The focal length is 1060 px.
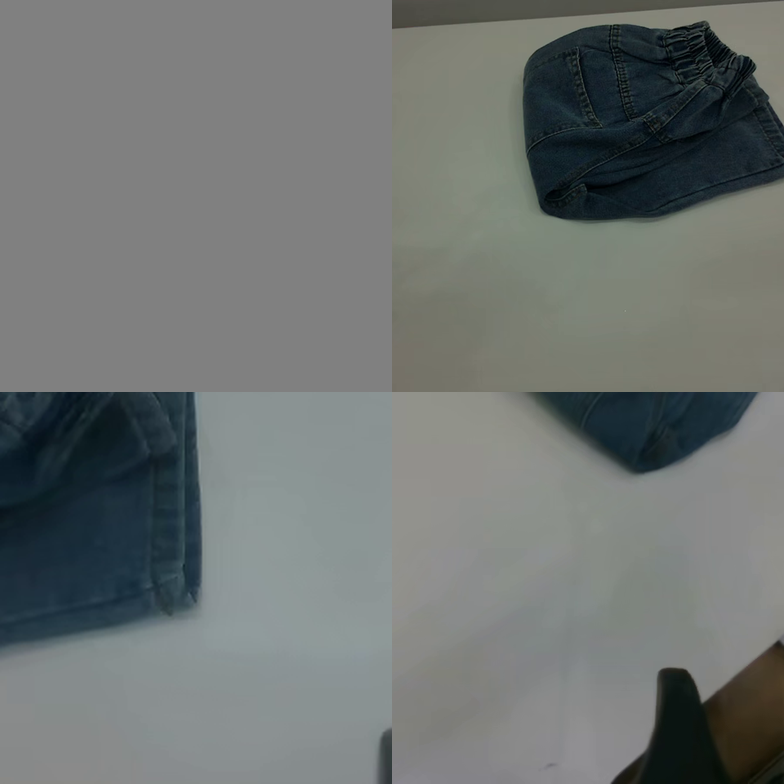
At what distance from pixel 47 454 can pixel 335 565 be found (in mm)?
147

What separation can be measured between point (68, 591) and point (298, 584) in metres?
0.109

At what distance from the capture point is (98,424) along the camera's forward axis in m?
0.526

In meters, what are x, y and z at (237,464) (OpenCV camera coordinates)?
(0.022, -0.065, 0.554)

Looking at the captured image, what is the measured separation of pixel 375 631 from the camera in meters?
0.490

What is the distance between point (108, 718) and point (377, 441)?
0.211 meters

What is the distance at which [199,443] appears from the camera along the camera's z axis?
22.23 inches

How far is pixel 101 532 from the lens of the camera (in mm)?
516

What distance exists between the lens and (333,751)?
0.457 metres

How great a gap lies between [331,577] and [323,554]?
0.57 inches

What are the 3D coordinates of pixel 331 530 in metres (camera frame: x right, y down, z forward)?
(0.068, -0.029, 0.526)

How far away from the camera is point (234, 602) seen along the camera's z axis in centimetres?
50.3

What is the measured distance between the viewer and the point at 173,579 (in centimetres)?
49.6

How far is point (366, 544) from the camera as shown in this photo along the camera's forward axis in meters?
0.520

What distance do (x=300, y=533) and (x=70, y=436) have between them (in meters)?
0.123

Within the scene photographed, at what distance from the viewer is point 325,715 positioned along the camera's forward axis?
467 millimetres

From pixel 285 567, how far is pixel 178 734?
0.102m

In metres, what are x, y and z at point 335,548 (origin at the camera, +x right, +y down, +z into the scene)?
(0.069, -0.020, 0.519)
